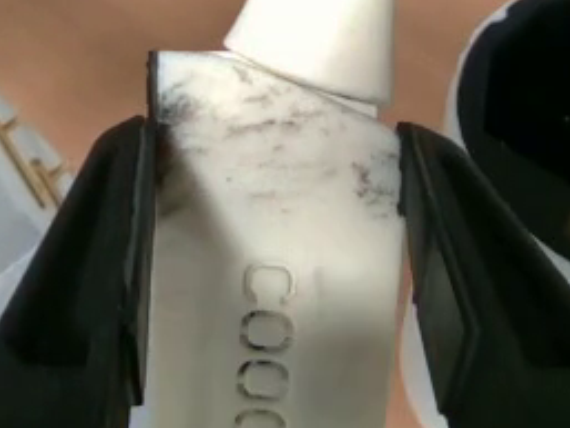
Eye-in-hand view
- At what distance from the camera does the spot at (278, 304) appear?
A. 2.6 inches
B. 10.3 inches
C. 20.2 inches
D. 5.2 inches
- D.
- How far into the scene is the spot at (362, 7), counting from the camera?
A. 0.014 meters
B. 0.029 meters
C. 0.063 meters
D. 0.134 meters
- D.
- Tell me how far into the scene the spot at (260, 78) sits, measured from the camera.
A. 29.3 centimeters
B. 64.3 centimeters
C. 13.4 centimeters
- C.
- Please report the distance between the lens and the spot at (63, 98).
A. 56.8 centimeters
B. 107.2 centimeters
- A.
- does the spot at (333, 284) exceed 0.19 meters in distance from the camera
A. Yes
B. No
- B.
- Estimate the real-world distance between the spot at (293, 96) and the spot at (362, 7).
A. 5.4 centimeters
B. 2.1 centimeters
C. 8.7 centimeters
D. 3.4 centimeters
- B.
